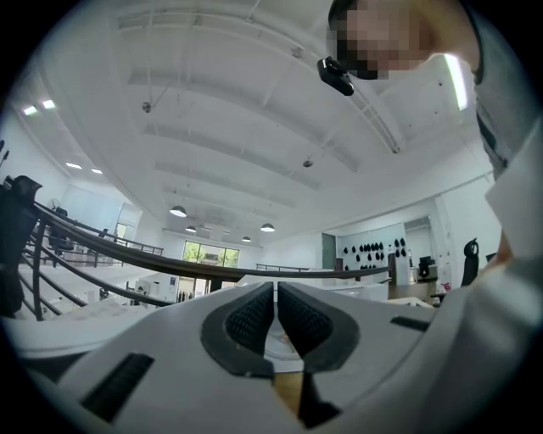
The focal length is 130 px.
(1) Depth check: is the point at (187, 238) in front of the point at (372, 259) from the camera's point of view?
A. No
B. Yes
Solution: A
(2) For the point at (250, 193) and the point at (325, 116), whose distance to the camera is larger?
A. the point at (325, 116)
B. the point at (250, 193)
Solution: B
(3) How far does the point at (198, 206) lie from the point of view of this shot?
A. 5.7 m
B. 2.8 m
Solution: A
